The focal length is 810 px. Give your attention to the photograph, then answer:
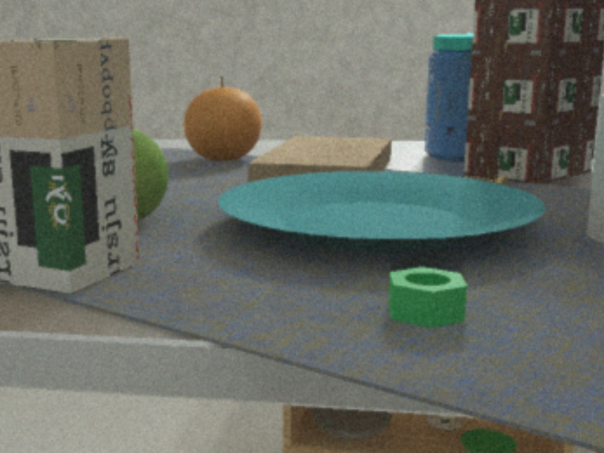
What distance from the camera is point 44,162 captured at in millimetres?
389

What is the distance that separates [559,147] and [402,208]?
19.8 centimetres

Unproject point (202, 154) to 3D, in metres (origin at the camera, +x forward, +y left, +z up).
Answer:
(0.790, 0.097, 0.071)

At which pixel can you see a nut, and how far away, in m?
(427,300), 0.362 m

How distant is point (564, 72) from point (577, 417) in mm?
464

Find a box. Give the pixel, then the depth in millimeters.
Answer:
(536, 75), 678 millimeters

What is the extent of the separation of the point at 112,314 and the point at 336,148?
0.392 metres

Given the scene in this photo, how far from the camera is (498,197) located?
56.5cm

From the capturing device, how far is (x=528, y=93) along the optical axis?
0.686 m

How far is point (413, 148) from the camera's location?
35.23 inches

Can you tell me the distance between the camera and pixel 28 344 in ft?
1.165

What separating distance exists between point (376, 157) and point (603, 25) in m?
0.221

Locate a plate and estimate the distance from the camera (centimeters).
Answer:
(380, 209), 57.6 centimeters

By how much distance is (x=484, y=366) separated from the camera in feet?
1.063

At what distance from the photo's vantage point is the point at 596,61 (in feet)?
2.375

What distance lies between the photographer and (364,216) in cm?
55.5

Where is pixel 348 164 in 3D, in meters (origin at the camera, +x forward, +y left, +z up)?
(0.653, -0.037, 0.049)
